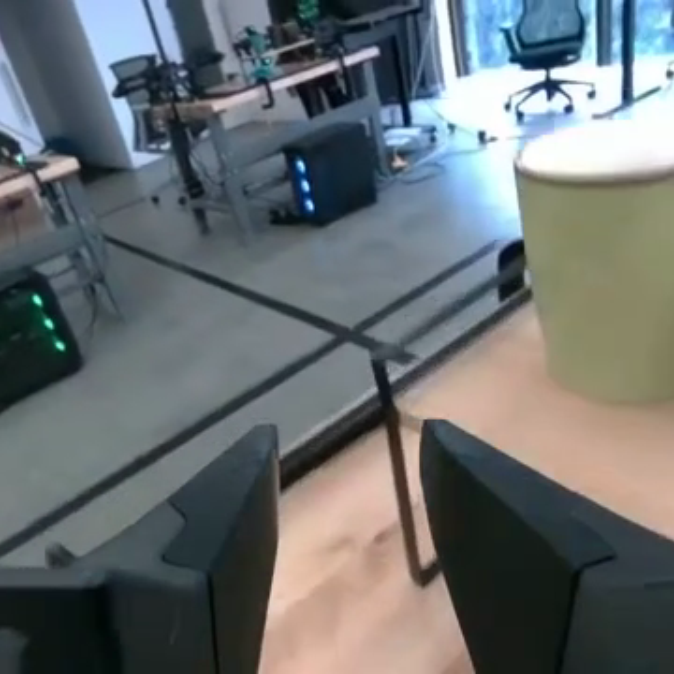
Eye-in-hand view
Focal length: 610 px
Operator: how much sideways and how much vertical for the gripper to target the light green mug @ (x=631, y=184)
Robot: Roughly 5.1 inches to the right and 1.3 inches up.
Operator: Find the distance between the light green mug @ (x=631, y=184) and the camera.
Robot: The light green mug @ (x=631, y=184) sits about 9.7 inches away.
